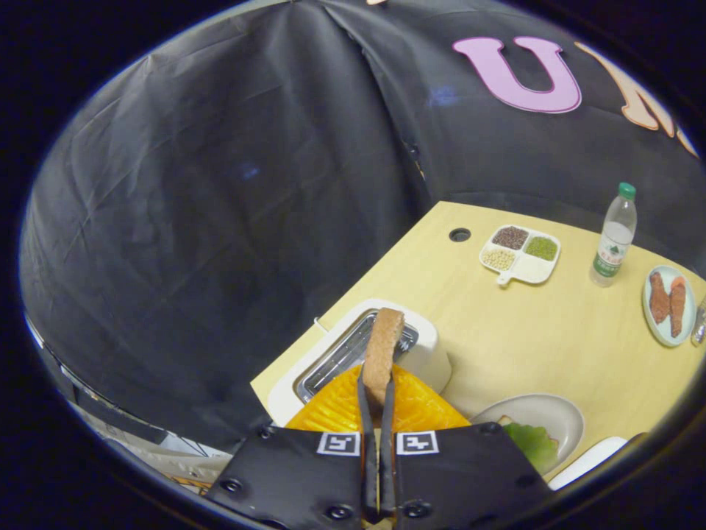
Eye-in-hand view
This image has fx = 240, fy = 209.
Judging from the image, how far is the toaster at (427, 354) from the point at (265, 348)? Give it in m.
0.748 m
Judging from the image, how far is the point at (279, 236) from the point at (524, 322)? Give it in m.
0.662 m
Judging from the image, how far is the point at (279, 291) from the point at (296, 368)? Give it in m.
0.542 m
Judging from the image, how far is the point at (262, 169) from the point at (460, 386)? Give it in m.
0.727 m
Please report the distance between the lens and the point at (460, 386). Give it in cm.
28.6 cm
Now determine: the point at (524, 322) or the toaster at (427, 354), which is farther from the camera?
the point at (524, 322)
